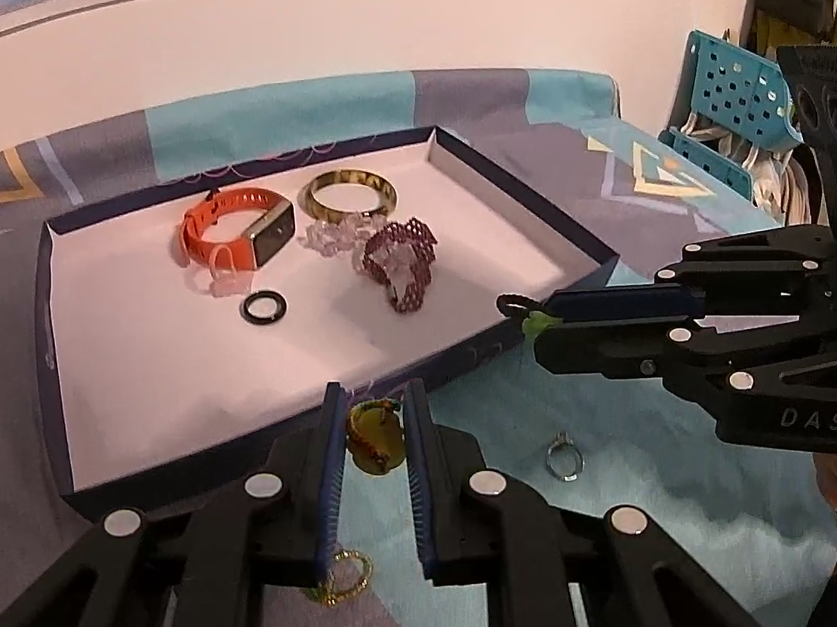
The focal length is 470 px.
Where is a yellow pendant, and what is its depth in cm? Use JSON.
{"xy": [373, 449], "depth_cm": 12.0}
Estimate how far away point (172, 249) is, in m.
0.264
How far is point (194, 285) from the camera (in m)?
0.243
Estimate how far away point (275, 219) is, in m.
0.256
